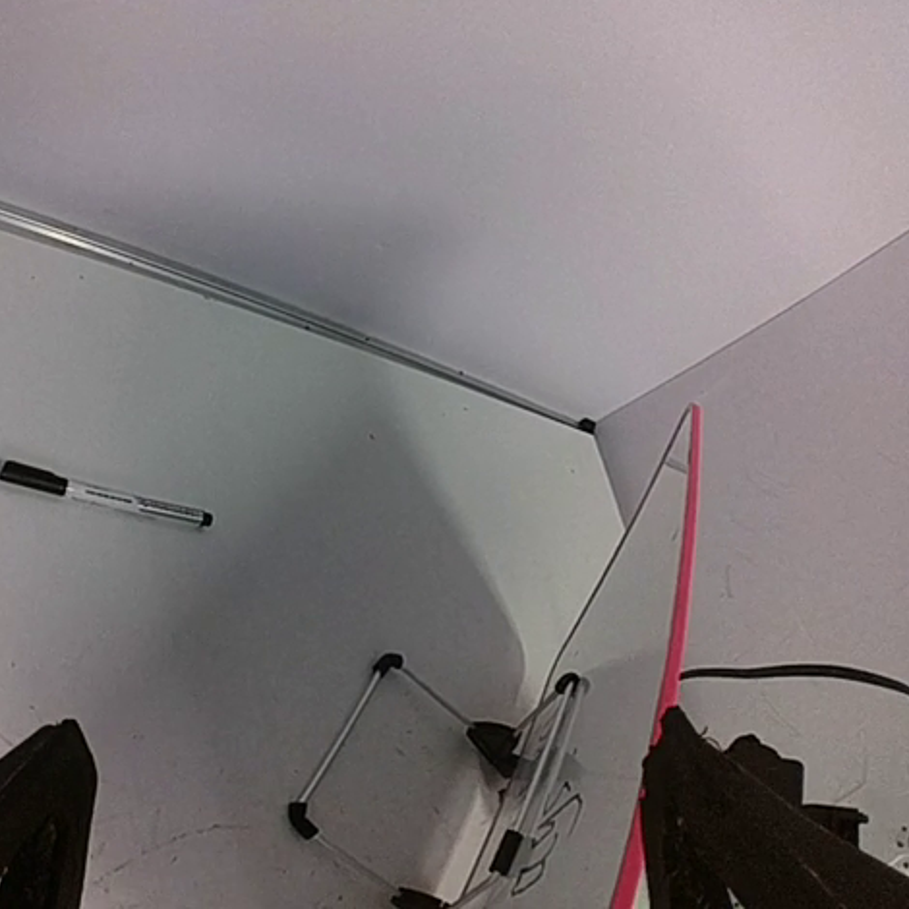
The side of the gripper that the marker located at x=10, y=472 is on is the left.
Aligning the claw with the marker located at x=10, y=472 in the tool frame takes 21.0 cm left and 8.2 cm down.
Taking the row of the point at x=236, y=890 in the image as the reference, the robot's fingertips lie above it.
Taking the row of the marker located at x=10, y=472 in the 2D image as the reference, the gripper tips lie below it.
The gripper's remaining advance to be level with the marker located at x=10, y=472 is 23.7 cm.
